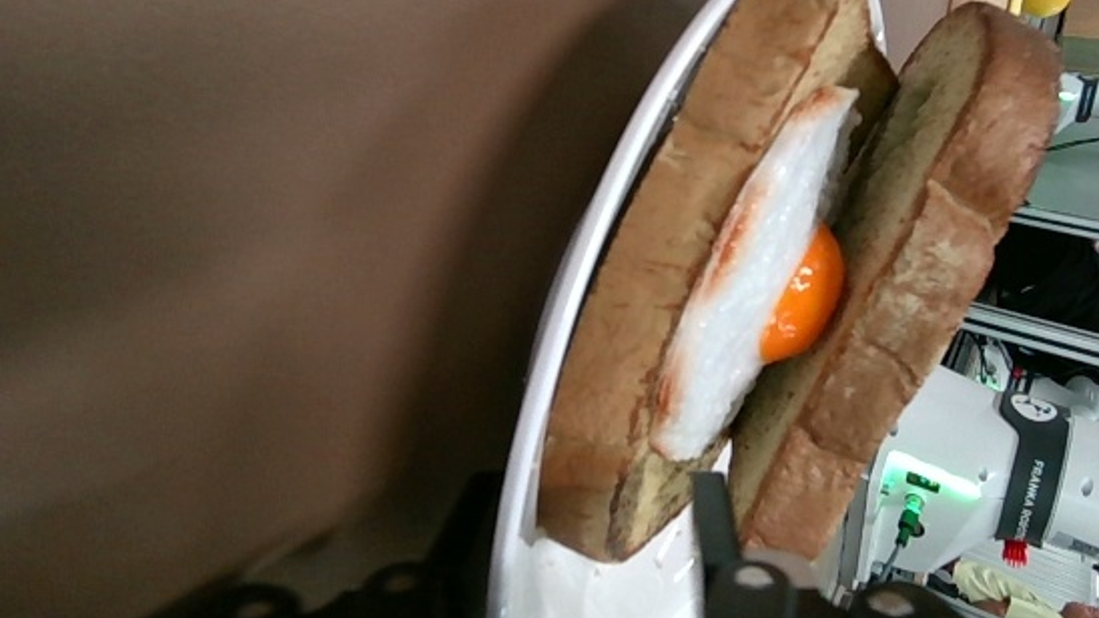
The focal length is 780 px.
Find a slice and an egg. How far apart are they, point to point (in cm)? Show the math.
Slice: pixel (951, 157), depth ≈ 14.7 cm
Egg: pixel (769, 287), depth ≈ 14.8 cm
Difference across the image ≈ 4.2 cm
Depth difference = 14.8 - 14.7 = 0.1 cm
Total distance = √(difference across the image² + depth difference²) = √(4.2² + 0.1²) = 4.2 cm
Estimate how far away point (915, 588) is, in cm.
10.9
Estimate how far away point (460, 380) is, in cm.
15.0
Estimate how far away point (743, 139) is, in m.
0.132
